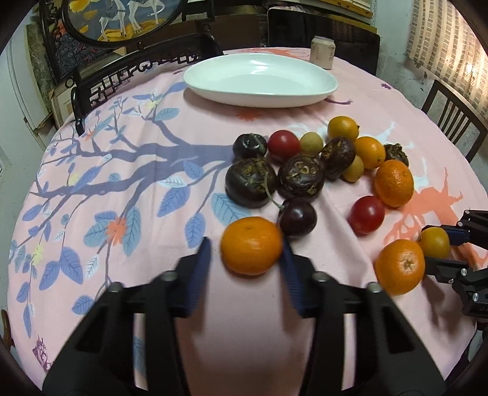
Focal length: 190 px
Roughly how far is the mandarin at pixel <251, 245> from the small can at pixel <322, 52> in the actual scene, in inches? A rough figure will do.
20 inches.
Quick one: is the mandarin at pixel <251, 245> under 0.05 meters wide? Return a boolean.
True
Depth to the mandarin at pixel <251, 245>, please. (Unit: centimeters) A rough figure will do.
10 centimeters.
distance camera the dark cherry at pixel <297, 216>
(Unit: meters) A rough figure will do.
0.11 meters.
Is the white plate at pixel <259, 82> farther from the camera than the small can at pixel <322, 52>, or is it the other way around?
The small can.
